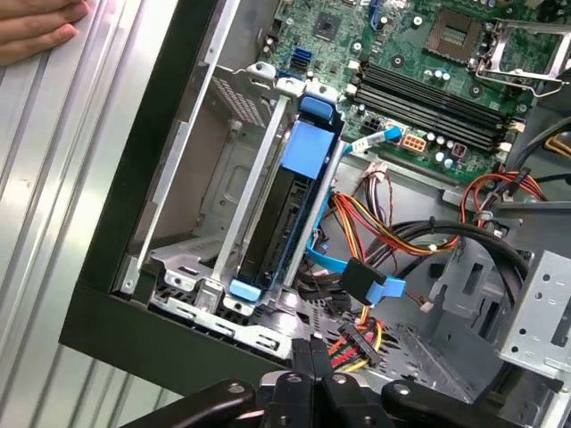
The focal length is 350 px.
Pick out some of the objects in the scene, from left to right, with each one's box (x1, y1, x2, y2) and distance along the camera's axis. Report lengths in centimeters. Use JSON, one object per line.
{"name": "silver metal bracket", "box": [120, 256, 139, 294], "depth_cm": 18.5}
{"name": "silver metal bracket", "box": [151, 236, 222, 292], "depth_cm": 21.2}
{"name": "silver metal bracket", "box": [151, 297, 292, 359], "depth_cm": 18.1}
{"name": "silver metal bracket", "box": [194, 279, 224, 314], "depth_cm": 20.1}
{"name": "silver metal bracket", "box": [222, 294, 255, 317], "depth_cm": 19.1}
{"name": "black RAM slot", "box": [237, 169, 307, 290], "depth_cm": 19.4}
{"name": "silver metal bracket", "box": [246, 62, 277, 88], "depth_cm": 18.5}
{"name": "green motherboard", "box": [260, 0, 557, 184], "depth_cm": 31.4}
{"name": "black RAM slot", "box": [355, 86, 497, 152], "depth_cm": 31.4}
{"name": "black RAM slot", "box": [363, 65, 506, 128], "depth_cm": 31.4}
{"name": "black cable bundle", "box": [371, 220, 528, 306], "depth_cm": 22.7}
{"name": "silver metal bracket", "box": [398, 325, 472, 403], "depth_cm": 21.6}
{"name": "silver metal bracket", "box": [430, 240, 493, 318], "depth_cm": 28.0}
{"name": "silver metal bracket", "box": [471, 20, 571, 98], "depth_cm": 31.0}
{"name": "silver metal bracket", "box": [496, 251, 571, 381], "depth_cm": 17.9}

